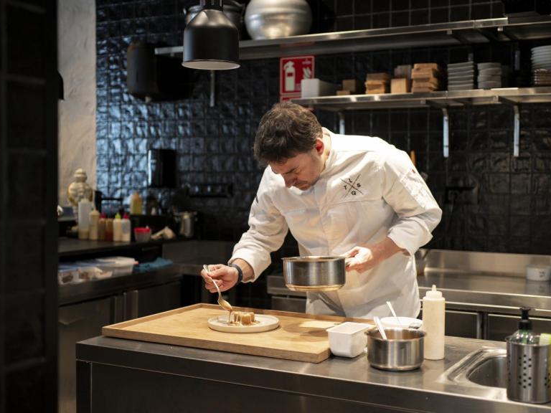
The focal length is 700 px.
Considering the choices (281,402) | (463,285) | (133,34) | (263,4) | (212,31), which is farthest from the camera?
(133,34)

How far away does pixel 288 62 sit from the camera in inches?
191

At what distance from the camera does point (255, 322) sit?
241cm

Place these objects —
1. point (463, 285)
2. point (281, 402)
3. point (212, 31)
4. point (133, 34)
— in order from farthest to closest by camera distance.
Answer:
point (133, 34)
point (463, 285)
point (212, 31)
point (281, 402)

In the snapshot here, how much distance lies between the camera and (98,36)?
5613 mm

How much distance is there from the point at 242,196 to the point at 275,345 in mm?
2993

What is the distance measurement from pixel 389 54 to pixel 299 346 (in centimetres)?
284

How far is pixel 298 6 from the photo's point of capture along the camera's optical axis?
446 cm

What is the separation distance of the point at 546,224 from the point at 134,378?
9.19ft

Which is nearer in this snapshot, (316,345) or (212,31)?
(316,345)

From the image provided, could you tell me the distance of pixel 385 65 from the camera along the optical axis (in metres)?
4.51

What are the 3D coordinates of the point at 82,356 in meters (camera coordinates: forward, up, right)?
(2.32, -0.49, -0.63)

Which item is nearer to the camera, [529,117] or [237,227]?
[529,117]

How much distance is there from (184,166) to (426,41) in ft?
6.67

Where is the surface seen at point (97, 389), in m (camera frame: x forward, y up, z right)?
(2.32, -0.60, -0.58)

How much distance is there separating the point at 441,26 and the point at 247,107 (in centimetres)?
161

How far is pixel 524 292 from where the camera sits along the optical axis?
11.7ft

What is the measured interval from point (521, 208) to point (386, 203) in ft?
5.66

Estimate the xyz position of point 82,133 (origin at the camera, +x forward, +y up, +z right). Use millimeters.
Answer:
(5657, 580, -1537)

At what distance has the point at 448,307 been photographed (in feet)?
12.1

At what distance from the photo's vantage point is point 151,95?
5.23 metres

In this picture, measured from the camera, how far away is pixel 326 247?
2827 mm

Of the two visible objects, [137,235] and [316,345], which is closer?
[316,345]
